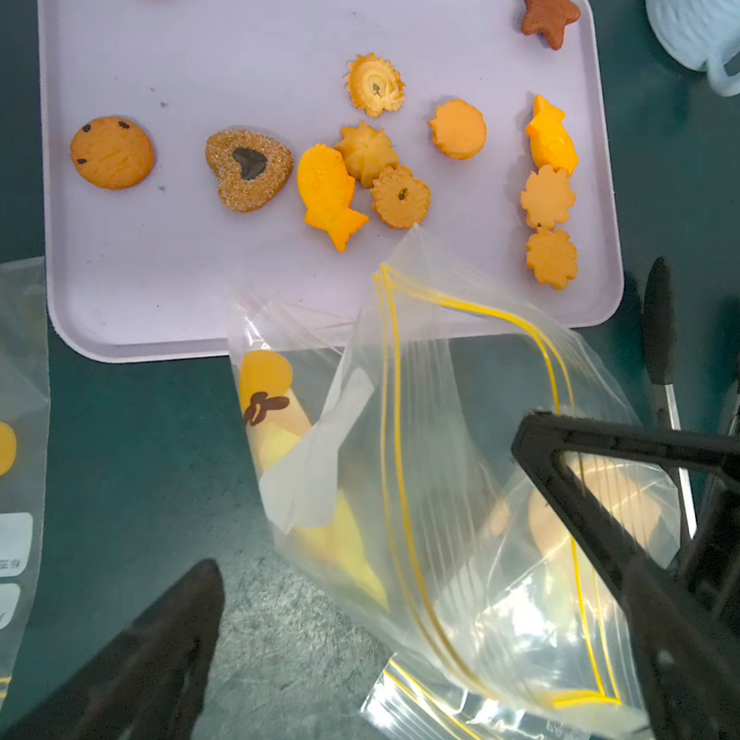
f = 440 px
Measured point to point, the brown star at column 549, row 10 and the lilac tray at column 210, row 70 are 25.3 cm apart.
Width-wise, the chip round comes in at 4.4 cm.
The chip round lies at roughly 25.8 cm from the camera.
